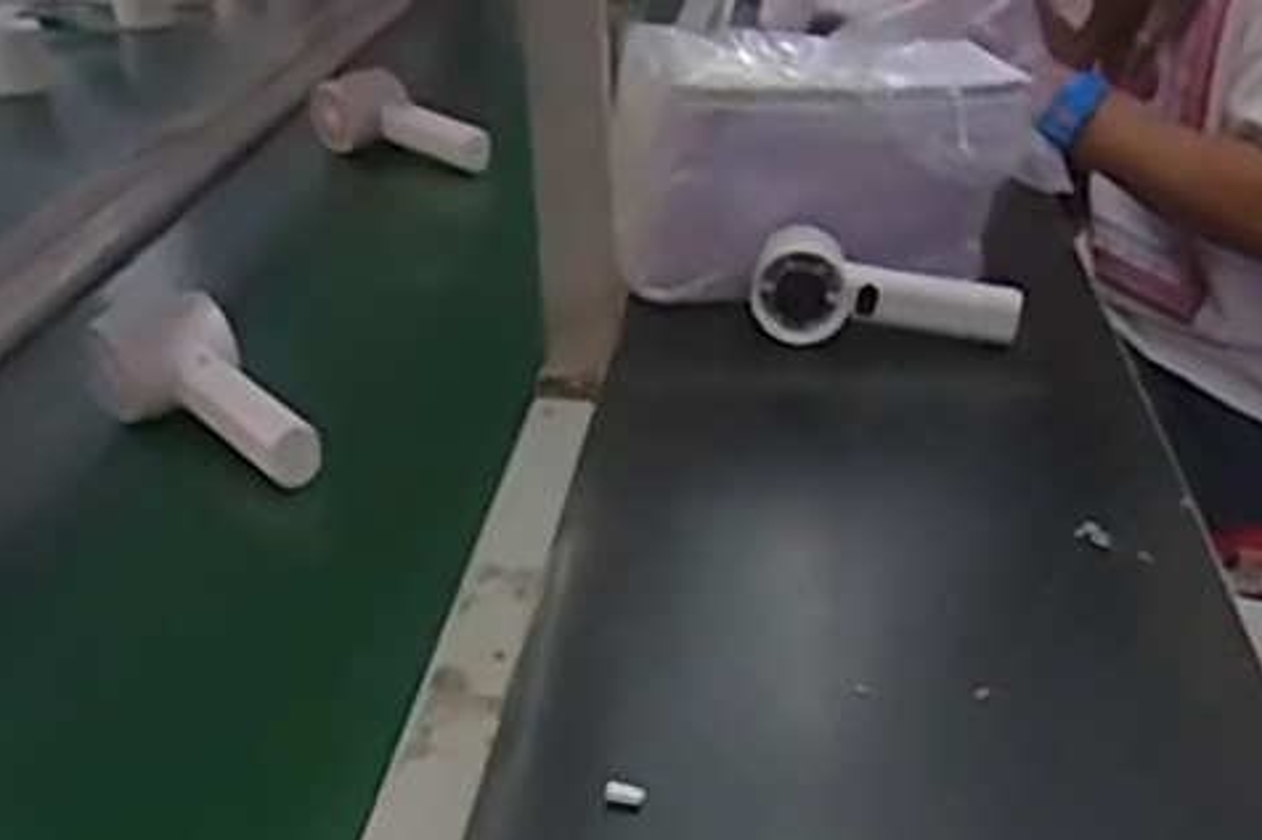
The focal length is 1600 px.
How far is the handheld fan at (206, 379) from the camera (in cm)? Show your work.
Opposite edges: (135, 290), (293, 490)
Actual span ≈ 12.6 cm
Span in the image = √((293 - 135)² + (490 - 290)²) = 255 px
Distance = focal length · actual span / span in the image = 1600 · 12.6 / 255 = 79.1 cm
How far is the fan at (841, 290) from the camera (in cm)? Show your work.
Opposite edges: (747, 294), (1023, 294)
Actual span ≈ 16.5 cm
Span in the image = 1023 - 747 = 276 px
Distance = focal length · actual span / span in the image = 1600 · 16.5 / 276 = 95.7 cm
